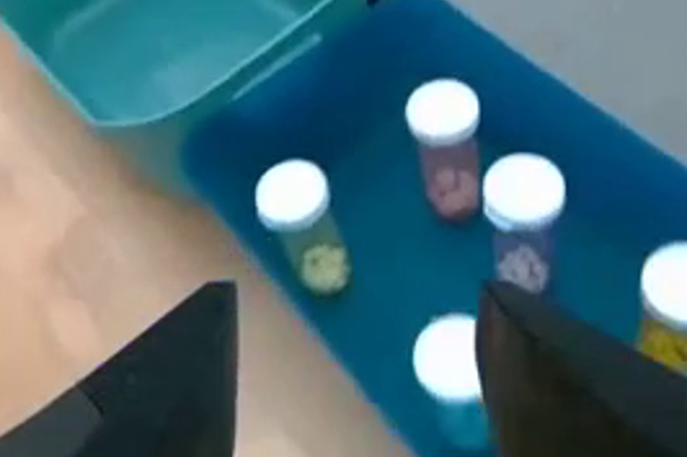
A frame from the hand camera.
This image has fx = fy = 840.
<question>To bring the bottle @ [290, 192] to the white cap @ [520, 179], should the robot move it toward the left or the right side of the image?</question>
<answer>right</answer>
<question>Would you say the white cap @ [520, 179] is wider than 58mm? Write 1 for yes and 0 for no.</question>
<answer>0</answer>
